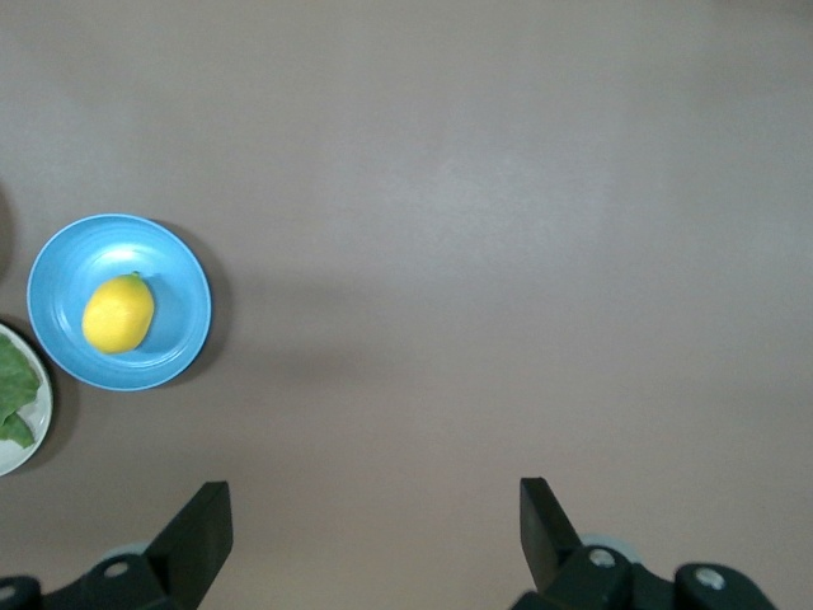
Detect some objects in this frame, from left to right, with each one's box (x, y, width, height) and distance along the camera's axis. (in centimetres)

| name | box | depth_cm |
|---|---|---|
| white plate | [0, 323, 52, 154] | 56.8 |
| green leafy vegetable | [0, 336, 41, 111] | 56.1 |
| blue plate | [28, 214, 184, 177] | 55.0 |
| yellow lemon | [83, 272, 72, 83] | 50.6 |

